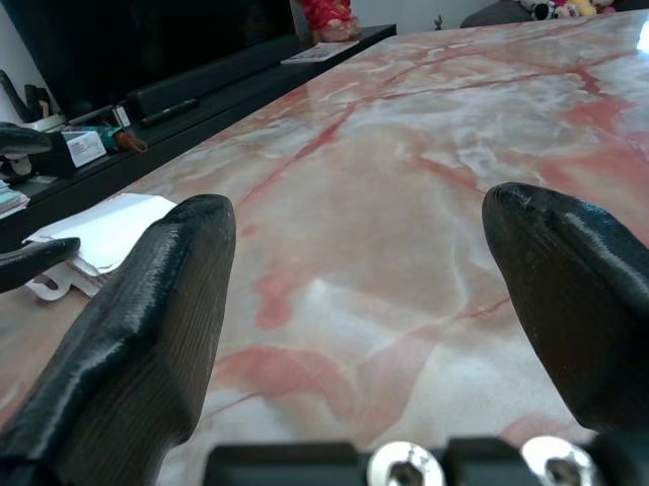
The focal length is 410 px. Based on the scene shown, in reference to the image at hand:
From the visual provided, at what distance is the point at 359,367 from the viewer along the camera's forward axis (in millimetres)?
171

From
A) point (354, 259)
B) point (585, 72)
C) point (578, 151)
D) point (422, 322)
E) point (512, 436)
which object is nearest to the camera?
point (512, 436)

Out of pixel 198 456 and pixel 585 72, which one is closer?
pixel 198 456

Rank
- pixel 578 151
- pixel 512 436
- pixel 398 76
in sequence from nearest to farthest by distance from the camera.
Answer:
pixel 512 436 → pixel 578 151 → pixel 398 76

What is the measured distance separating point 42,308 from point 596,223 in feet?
0.94

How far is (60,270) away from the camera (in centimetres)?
25.5

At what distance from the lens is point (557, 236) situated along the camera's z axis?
0.07m

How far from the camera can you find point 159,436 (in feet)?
0.21

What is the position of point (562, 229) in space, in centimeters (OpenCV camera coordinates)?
(4.3, -0.2, 7.0)

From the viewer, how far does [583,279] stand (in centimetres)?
6.4

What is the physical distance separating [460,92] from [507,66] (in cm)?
9.5

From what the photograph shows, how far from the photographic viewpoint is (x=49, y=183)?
0.91 m

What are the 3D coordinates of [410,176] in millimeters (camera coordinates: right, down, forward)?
(68, -46, 297)

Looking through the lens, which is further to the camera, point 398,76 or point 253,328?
point 398,76

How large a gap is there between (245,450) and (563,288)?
5.8 cm

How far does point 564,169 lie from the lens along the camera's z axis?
0.865ft

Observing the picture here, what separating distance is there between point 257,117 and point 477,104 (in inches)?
10.14

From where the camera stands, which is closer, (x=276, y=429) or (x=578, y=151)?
(x=276, y=429)

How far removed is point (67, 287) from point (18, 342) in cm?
4.5

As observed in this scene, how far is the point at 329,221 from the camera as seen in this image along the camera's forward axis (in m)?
0.27

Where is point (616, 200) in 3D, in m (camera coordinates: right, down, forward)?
(0.170, -0.022, 0.226)

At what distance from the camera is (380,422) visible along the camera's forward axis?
0.490 feet

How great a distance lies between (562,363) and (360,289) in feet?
0.46
